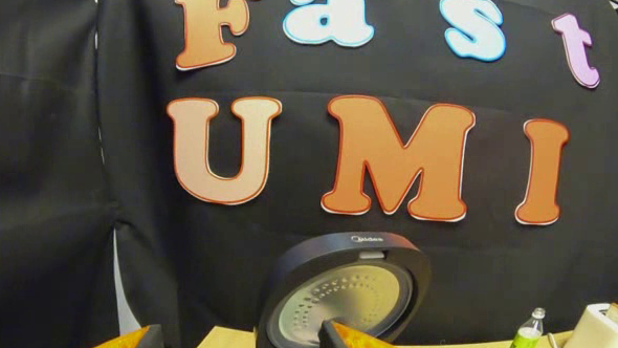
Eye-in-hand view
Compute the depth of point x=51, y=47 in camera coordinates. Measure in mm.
642 millimeters
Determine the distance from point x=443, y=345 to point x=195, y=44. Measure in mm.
1153 millimeters
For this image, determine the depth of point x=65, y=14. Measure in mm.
677 millimeters
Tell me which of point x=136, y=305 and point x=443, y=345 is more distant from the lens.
point x=136, y=305
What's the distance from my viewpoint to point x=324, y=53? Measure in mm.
795 millimeters
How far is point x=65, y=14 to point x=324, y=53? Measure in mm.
759 millimeters
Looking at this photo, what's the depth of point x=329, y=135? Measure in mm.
799 millimeters
